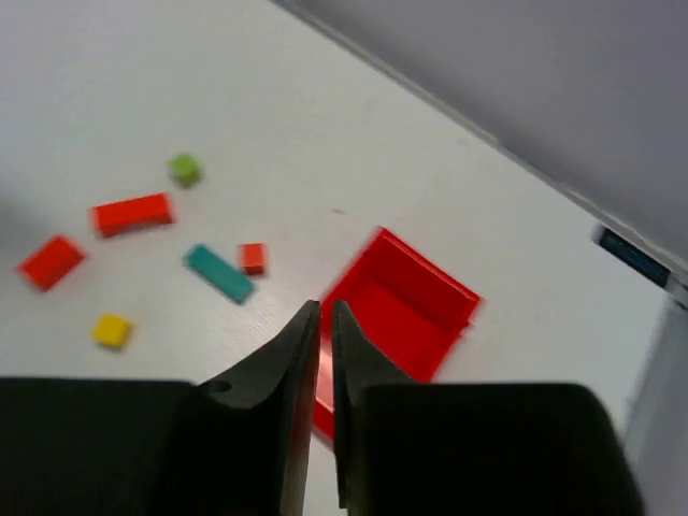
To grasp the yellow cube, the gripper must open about 1.1 inches.
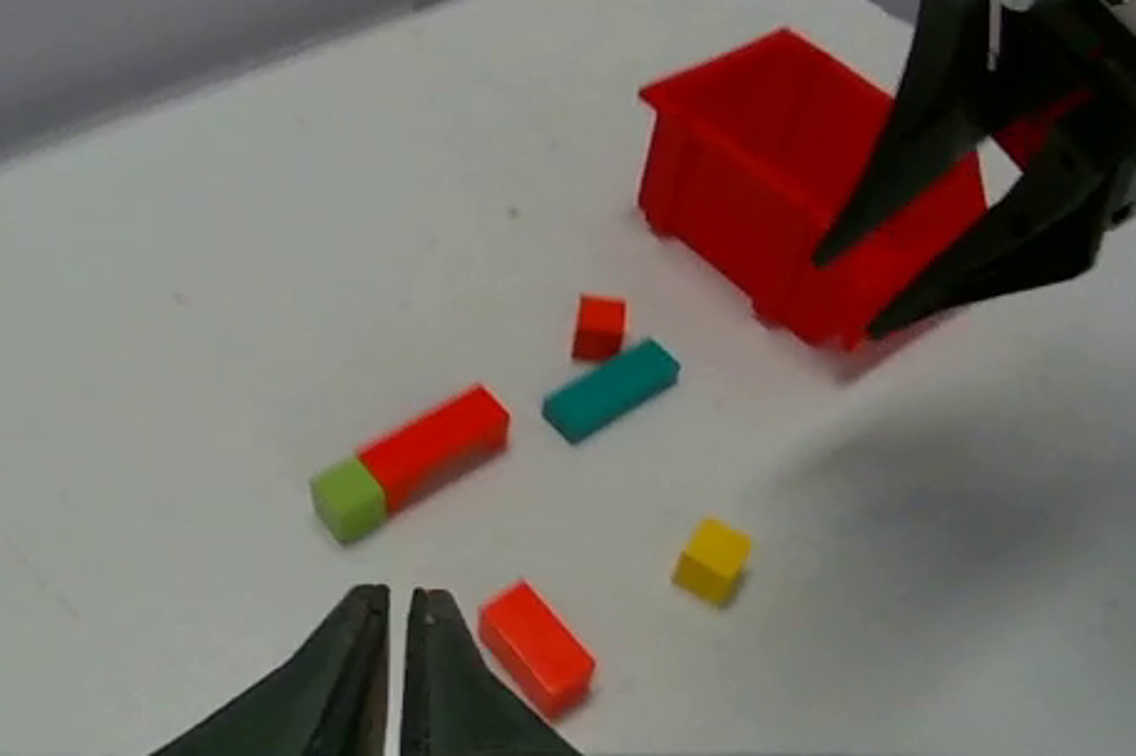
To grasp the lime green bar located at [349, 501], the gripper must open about 1.2 inches.
